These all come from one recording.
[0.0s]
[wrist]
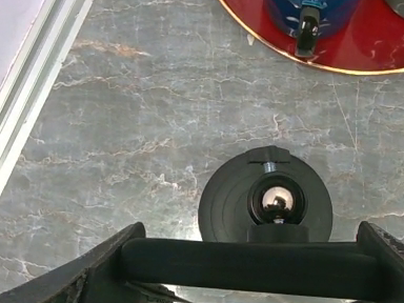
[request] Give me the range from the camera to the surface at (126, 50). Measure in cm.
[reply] 39.1 cm
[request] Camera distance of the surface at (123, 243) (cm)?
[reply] 12.4 cm
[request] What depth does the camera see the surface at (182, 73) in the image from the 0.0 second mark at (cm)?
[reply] 38.1 cm
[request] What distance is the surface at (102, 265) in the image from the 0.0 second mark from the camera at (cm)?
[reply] 10.6 cm
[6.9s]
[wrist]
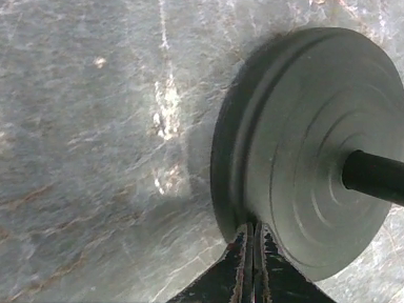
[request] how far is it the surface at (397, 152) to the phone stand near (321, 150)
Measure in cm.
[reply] 6.4 cm
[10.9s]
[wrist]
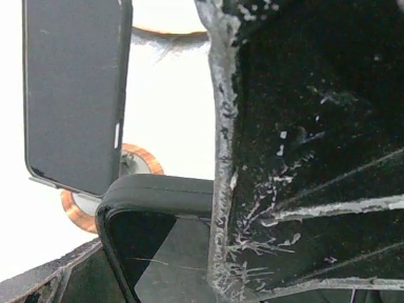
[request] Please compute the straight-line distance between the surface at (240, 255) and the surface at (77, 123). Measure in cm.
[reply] 23.5 cm
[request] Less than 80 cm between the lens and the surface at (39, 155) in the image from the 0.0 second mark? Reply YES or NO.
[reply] YES
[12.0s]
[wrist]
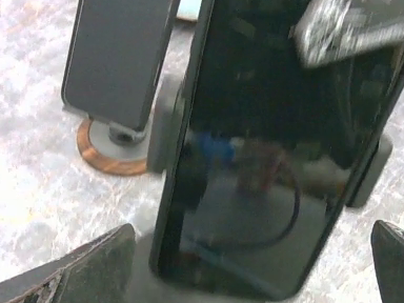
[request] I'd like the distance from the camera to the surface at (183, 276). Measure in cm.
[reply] 19.5 cm
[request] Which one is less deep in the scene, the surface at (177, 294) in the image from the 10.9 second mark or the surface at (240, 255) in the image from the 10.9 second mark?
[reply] The surface at (240, 255) in the image from the 10.9 second mark
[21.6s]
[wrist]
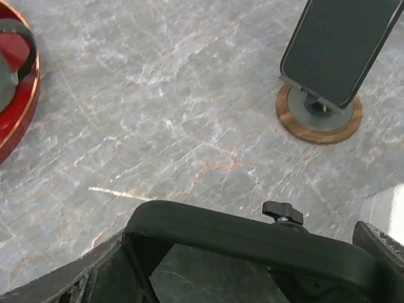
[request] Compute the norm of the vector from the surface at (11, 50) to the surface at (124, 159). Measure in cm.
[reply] 18.2 cm
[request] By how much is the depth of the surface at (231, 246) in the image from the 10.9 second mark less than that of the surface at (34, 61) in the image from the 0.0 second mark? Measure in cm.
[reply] 30.7 cm
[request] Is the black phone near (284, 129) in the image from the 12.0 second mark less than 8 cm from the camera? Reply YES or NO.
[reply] NO
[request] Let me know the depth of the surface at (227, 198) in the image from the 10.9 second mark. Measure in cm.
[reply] 8.1 cm
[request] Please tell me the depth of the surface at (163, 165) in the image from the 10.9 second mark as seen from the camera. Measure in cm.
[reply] 40.5 cm
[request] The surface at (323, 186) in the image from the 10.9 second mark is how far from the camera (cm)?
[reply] 7.2 cm
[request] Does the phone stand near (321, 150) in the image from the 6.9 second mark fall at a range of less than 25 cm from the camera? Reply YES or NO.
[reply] YES
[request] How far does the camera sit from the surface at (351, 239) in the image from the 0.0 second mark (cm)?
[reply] 33.2 cm
